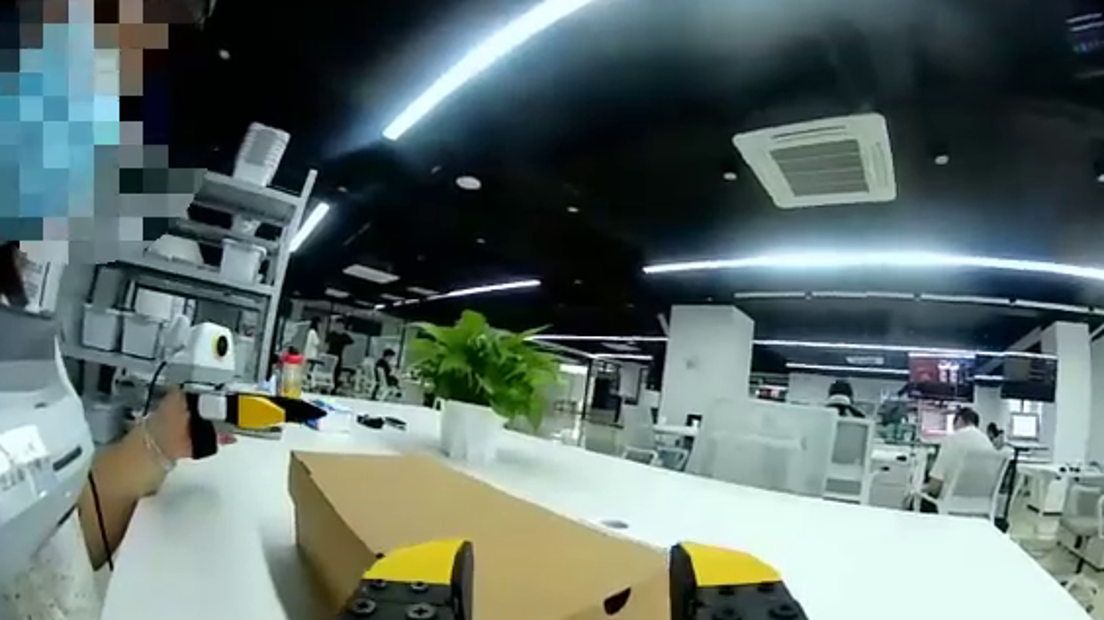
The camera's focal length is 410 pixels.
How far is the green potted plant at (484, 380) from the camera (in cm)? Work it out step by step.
Real span ≈ 27.4 cm
Edges: (437, 397), (552, 357)
Apparent span = √((552 − 437)² + (397 − 357)²) = 122 px
Depth = focal length × real span / apparent span = 410 × 27.4 / 122 = 92.1 cm
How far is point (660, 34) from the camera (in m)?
1.527
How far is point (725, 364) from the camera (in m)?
5.377
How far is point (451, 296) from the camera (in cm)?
567.0
